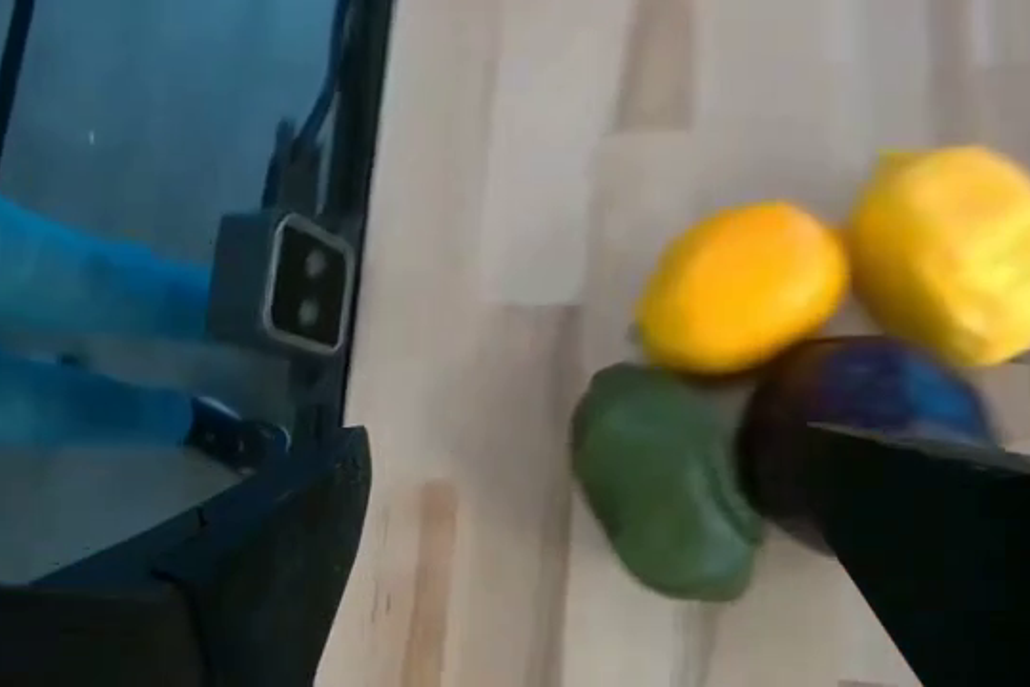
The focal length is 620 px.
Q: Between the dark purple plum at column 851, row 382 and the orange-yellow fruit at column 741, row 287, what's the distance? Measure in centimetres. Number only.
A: 4
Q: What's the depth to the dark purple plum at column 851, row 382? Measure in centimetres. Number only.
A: 16
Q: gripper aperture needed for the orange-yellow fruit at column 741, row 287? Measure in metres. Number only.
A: 0.05
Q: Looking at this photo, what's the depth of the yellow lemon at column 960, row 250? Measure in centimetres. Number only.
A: 17
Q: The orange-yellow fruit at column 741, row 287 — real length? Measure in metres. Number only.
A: 0.06
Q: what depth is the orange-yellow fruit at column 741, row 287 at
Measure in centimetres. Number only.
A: 18
